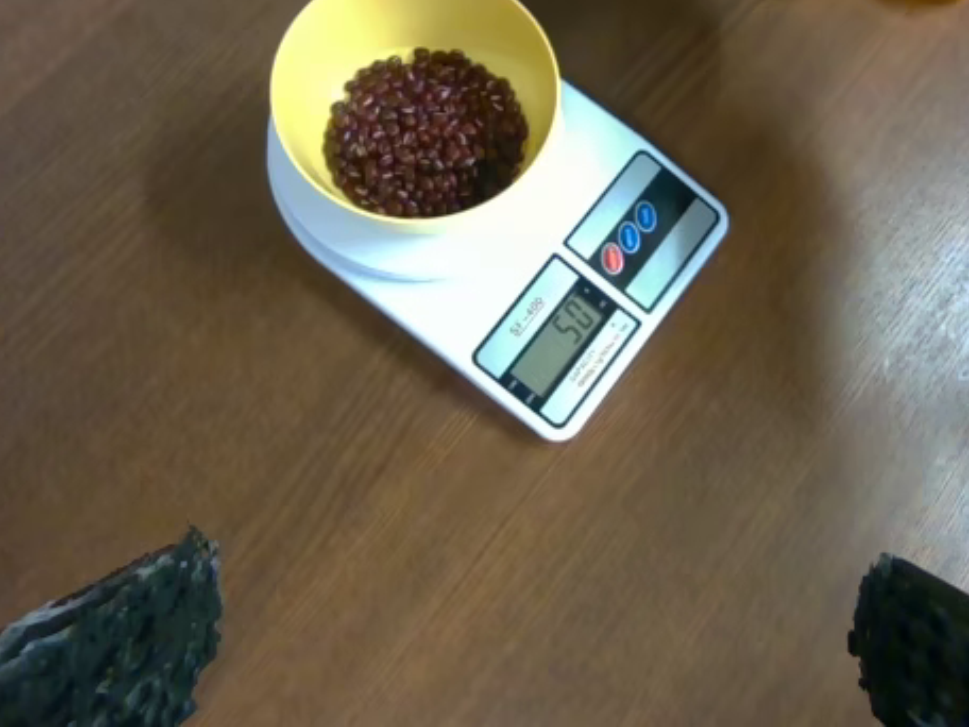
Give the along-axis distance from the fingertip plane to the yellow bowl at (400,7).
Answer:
28 centimetres
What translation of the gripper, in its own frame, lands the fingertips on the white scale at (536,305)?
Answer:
1 centimetre to the left; 6 centimetres down; 24 centimetres forward
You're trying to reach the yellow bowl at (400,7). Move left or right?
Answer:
left
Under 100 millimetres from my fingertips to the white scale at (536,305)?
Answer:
no
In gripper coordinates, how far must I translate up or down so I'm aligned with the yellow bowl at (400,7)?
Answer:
7 centimetres up
